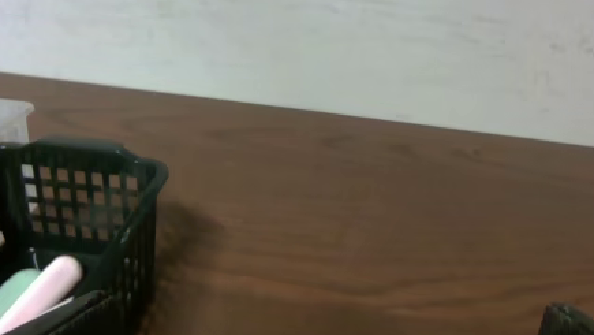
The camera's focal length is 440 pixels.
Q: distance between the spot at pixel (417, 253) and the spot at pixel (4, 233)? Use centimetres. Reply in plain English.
The estimated distance from the spot at pixel (4, 233) to the spot at pixel (417, 253) is 31.7 centimetres.
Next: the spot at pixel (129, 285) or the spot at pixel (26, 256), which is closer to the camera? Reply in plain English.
In the comparison between the spot at pixel (129, 285) and the spot at pixel (26, 256), the closer to the camera is the spot at pixel (129, 285).
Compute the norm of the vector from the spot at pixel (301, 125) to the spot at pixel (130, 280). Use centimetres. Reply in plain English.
The segment joining the spot at pixel (301, 125) and the spot at pixel (130, 280) has a length of 34.5 centimetres.
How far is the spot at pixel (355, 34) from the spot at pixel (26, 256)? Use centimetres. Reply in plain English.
Straight-line distance, the spot at pixel (355, 34) to the spot at pixel (26, 256): 41.8 centimetres.
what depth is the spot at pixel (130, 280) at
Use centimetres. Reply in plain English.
The distance between the camera and the spot at pixel (130, 280) comes out to 28.0 centimetres.
